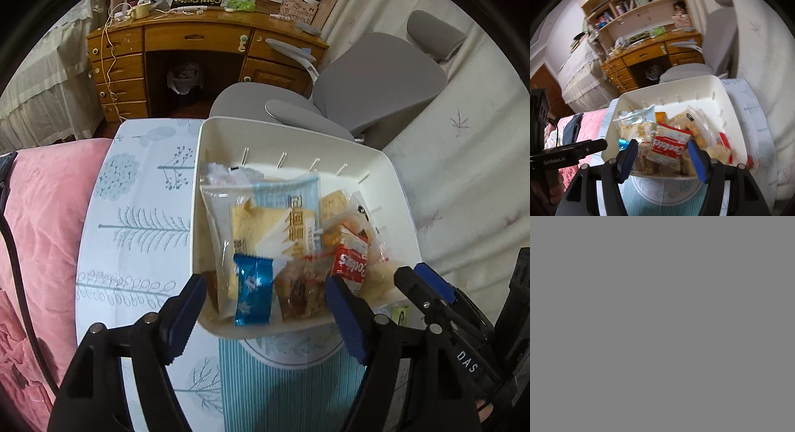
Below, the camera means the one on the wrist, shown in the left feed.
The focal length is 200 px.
I need the width of the blue foil snack seen at [254, 288].
Answer:
Something like 3.2 centimeters.
Quick one: depth of the tablecloth seen at [138, 232]?
Answer:
Its depth is about 23.7 centimeters.
Is it the blue foil snack seen at [254, 288] or the small green packet seen at [399, 314] that's closer to the camera?
Answer:
The blue foil snack is closer to the camera.
What's the z-distance of the white bin seen at [394, 186] from the camera?
Answer:
Approximately 29.5 centimeters.
